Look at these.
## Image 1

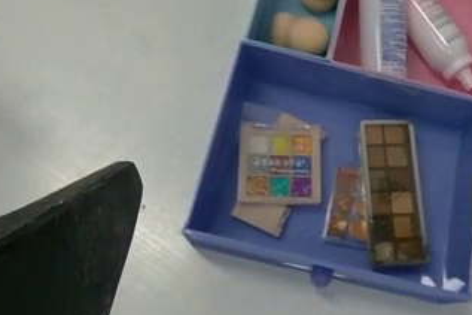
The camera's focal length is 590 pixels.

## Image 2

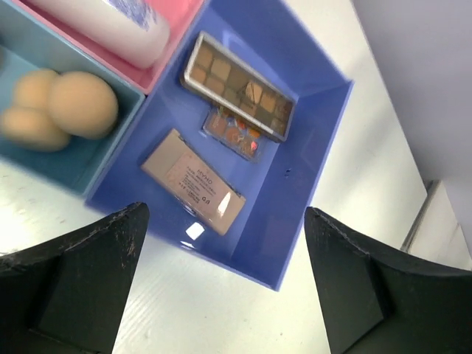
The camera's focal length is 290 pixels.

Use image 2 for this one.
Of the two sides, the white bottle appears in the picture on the left.
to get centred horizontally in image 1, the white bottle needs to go left.
